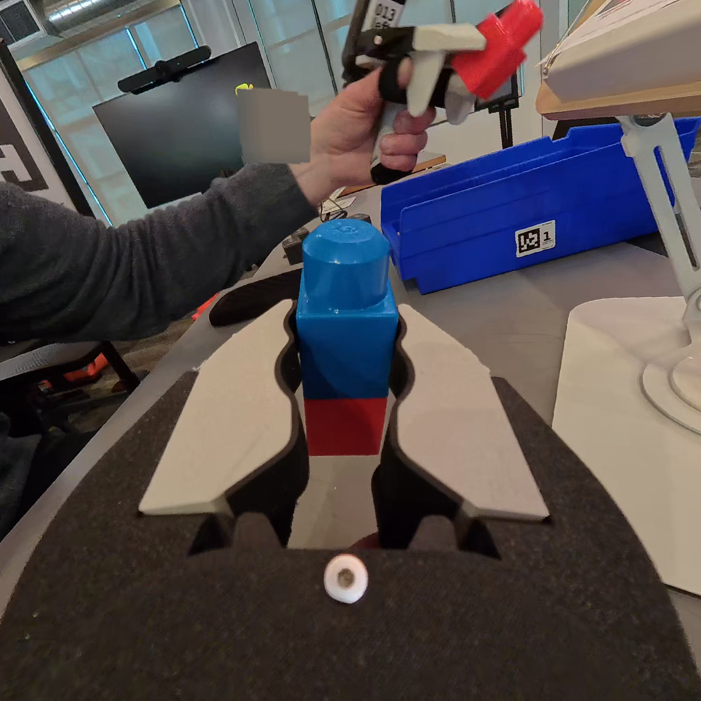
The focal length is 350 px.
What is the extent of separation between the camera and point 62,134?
4.346 m

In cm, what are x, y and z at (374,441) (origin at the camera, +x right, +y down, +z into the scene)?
(0.9, 3.7, 14.7)

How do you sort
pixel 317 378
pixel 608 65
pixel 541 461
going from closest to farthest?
pixel 541 461 → pixel 317 378 → pixel 608 65

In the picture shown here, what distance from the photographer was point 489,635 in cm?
4.6

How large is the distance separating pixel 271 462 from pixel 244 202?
383 mm

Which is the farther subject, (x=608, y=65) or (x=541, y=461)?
(x=608, y=65)

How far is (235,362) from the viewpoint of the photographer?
3.72 inches

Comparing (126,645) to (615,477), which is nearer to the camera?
(126,645)

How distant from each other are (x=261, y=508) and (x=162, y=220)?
1.402 ft

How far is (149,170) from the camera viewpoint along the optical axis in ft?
11.223

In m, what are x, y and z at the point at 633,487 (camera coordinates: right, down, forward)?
(0.129, 0.062, 0.167)

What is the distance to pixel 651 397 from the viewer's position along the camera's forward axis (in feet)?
0.650

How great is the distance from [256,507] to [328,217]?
1.261m

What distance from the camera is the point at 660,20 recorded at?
11.7 cm

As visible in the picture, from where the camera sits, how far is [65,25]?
3394 millimetres

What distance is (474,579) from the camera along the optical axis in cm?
5.1

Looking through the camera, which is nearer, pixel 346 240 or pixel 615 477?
pixel 346 240

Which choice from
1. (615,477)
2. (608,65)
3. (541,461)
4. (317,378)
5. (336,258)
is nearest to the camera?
(541,461)

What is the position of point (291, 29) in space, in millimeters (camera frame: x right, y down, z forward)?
(-694, -3756, 3931)

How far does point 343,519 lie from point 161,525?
15.4cm

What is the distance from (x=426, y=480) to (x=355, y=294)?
0.185 ft

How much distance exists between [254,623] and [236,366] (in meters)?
0.059

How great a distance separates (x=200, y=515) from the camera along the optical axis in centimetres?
6.1
